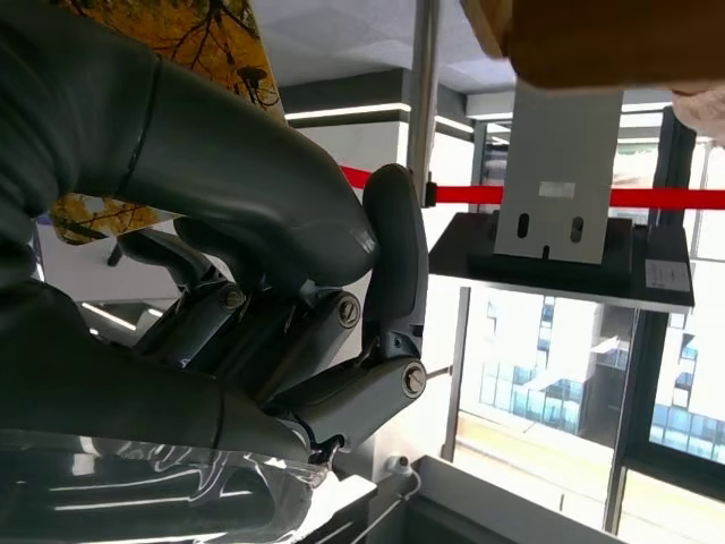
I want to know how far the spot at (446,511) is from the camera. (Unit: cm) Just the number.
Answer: 353.2
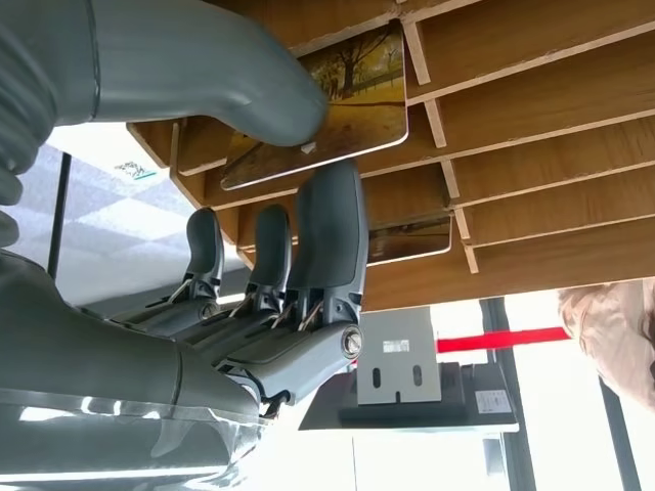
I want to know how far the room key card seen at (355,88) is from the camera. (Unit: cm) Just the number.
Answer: 12.0
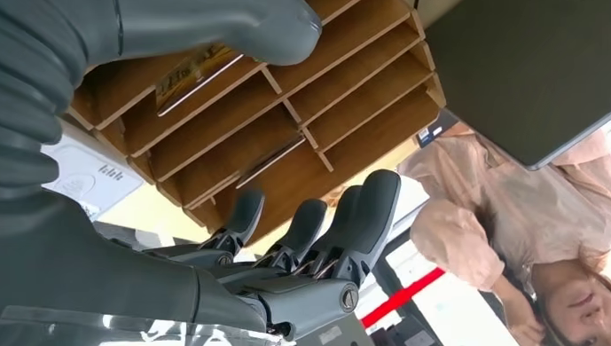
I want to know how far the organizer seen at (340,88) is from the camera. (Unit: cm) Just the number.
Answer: 26.0
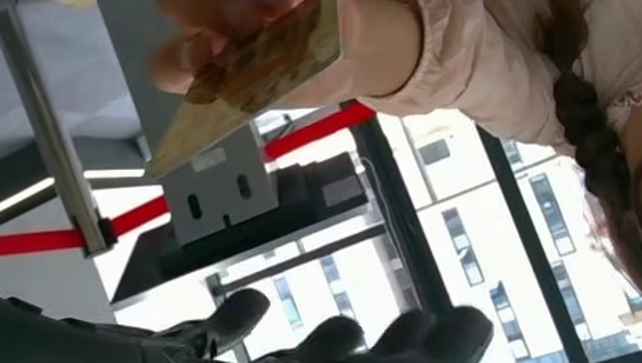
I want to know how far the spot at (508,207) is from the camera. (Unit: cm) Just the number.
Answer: 333.7
